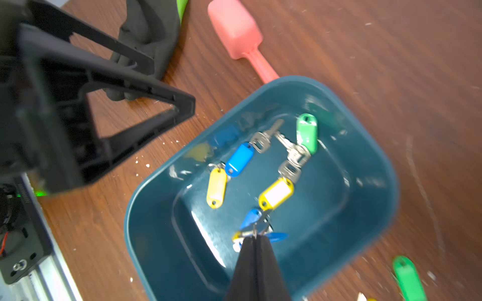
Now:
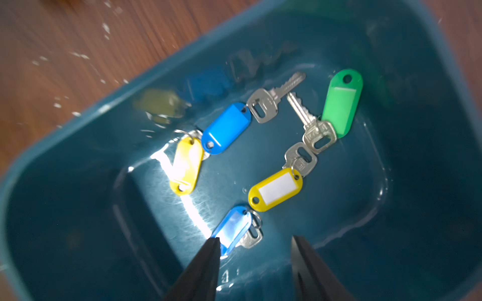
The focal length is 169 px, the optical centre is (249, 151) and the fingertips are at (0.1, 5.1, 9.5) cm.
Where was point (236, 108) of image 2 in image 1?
[244, 146]
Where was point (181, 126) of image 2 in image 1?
[212, 162]
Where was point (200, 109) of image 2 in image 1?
[223, 150]
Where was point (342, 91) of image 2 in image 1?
[306, 126]
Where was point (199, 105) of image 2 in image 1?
[222, 147]
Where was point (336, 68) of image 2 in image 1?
[299, 113]
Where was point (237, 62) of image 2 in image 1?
[242, 119]
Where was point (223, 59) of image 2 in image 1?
[234, 120]
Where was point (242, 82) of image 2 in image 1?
[246, 130]
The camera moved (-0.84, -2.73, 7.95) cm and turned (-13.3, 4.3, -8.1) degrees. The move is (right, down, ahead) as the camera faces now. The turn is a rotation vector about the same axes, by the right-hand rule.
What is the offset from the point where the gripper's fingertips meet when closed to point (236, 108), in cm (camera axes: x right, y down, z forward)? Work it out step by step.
Match in image 1: (244, 146)
Lens distortion: small
Corrected for the turn = (244, 146) rotated by (13.3, -4.3, 8.1) degrees = (234, 104)
Parallax in y = 104 - 108 = -4 px, too small to triangulate
Depth ~ 14.0 cm
Right of the camera ~ -1.1 cm
Down from the camera ~ -3.4 cm
Offset = (right, down, depth) - fingertips = (-1.1, -3.4, 14.0) - (0.1, 5.1, 9.5) = (-1.2, -8.5, 4.5) cm
If I closed now, would that point be between the fingertips? no
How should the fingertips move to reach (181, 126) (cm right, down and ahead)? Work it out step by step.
Match in image 1: (212, 162)
Lens distortion: small, but non-square pixels can throw off triangulation
Depth ~ 14.2 cm
Right of the camera = (x - centre x) * depth / focal length = (181 - 249) * 14.2 / 169 = -5.7 cm
Down from the camera = (y - centre y) * depth / focal length = (126 - 151) * 14.2 / 169 = -2.1 cm
Offset = (right, down, depth) - fingertips = (-5.7, -2.1, 14.2) - (0.1, 5.1, 9.5) = (-5.8, -7.2, 4.7) cm
If I closed now, would that point be between the fingertips? no
